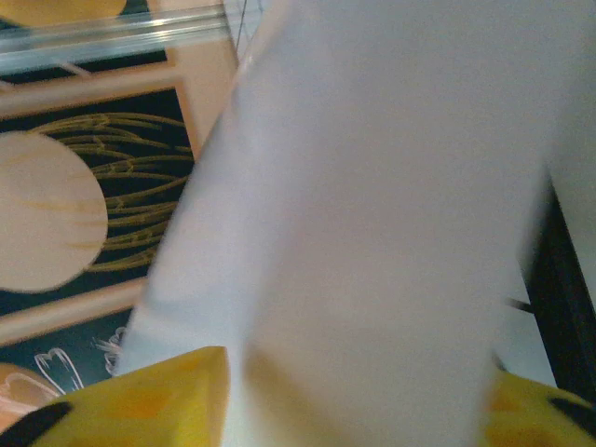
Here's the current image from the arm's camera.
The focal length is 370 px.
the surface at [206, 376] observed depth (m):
0.074
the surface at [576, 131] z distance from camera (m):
0.109
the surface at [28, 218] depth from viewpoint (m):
0.591
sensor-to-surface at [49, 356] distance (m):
0.607
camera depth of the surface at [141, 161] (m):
0.625
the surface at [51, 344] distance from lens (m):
0.606
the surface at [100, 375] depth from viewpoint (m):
0.624
